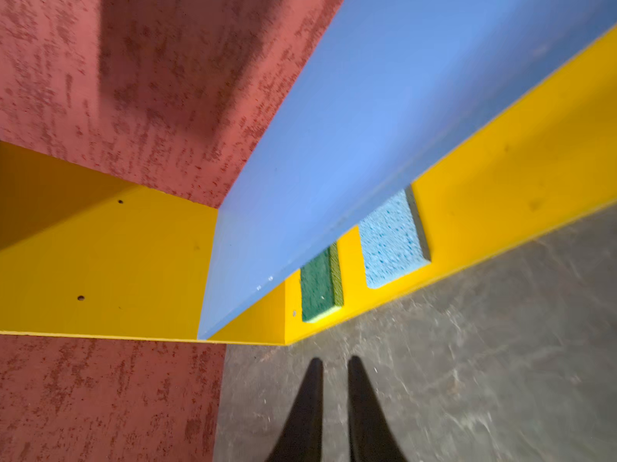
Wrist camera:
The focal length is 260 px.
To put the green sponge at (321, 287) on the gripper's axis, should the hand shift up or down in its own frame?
Move the gripper down.
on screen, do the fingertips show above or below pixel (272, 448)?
The fingertips appear above pixel (272, 448) in the shot.
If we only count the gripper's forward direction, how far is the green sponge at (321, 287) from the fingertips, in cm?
Around 20.7 cm to go.
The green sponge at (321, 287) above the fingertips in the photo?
Yes.
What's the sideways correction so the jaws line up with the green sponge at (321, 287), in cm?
0.9 cm to the left.
